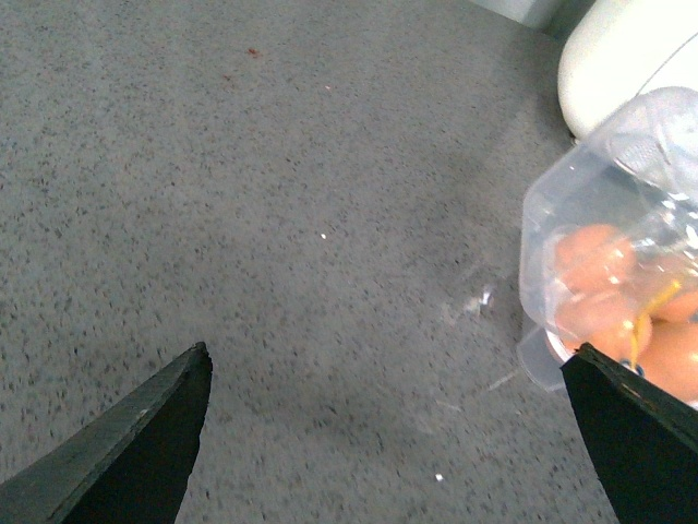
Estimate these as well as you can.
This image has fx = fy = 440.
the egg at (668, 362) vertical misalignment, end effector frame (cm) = down 8.4
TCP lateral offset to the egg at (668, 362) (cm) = right 15.7
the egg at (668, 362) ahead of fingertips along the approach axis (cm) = 9.1
